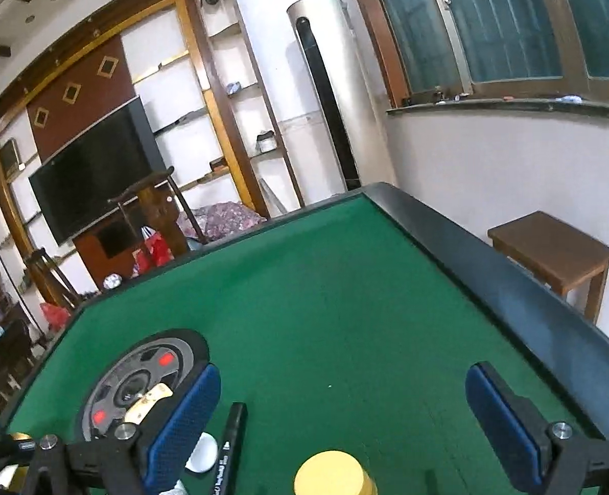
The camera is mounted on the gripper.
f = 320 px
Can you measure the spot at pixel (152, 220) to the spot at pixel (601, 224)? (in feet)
approx. 6.2 feet
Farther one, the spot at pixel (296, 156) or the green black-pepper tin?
green black-pepper tin not visible
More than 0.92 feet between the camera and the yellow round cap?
no
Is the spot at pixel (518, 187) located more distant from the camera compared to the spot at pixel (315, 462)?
yes
